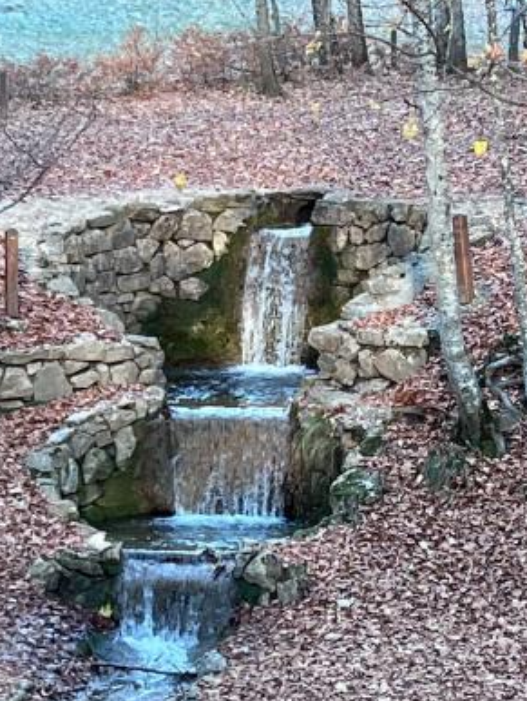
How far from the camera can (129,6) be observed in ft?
97.8

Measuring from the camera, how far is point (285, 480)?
11.5 m

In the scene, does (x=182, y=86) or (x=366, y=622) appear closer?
(x=366, y=622)

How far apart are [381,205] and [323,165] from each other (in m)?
1.69

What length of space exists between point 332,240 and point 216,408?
2.86 meters

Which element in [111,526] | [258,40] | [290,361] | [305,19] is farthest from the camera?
[305,19]

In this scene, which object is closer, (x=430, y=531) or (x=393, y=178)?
(x=430, y=531)

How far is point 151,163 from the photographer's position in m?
16.2

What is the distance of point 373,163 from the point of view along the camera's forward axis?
15719 millimetres

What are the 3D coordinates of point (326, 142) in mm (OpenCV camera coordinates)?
(693, -2298, 16740)

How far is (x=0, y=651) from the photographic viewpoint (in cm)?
896

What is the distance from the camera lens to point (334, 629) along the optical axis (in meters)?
8.96

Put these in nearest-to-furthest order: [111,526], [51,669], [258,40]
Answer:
[51,669] → [111,526] → [258,40]

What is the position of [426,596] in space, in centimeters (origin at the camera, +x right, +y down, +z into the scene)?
(99, 149, 915)

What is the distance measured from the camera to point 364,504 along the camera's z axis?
10097mm

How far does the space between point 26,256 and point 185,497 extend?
114 inches

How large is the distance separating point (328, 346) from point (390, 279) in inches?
56.5

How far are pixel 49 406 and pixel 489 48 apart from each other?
4.69 metres

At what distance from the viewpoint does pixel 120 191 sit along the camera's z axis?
15156mm

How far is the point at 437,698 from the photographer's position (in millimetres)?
8071

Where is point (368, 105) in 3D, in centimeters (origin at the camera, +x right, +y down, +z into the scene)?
(127, -297, 1846)

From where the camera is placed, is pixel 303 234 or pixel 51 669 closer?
pixel 51 669

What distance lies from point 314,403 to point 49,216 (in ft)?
13.1
